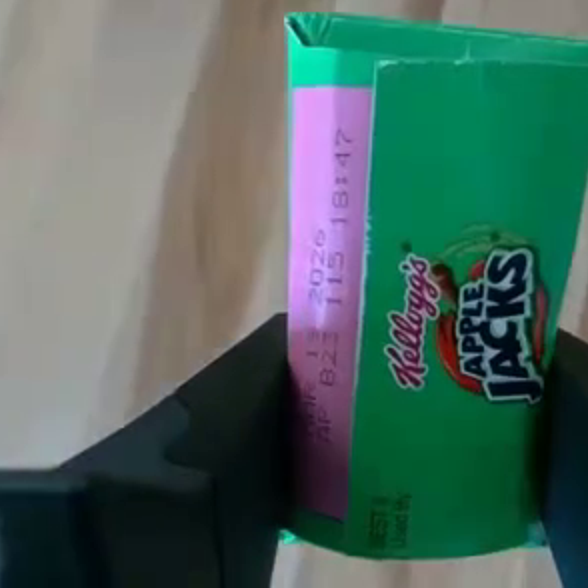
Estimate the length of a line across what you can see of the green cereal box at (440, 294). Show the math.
Real span ≈ 3.5 cm
Endpoints: (289, 279), (559, 306)
Span in the image = √((559 - 289)² + (306 - 279)²) = 271 px
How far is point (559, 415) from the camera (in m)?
0.08
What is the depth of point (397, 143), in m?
0.08
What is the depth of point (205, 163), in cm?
25.1
